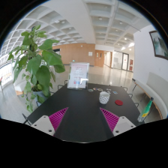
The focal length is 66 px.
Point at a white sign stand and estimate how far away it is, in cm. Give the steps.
Pixel: (78, 74)
Endpoints: (77, 88), (79, 62)
Span in the image = sqrt((79 - 77)^2 + (88 - 62)^2) = 26 px
Actual span ≈ 32.0 cm
Depth = focal length * actual span / span in the image = 66 * 32.0 / 26 = 81.2 cm
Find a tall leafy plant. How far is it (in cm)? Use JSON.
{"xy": [36, 60], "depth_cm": 42.2}
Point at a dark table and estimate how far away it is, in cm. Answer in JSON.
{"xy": [79, 109], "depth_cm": 47.8}
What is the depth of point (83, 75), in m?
0.792
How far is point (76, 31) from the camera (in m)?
3.593
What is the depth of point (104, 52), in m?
7.022
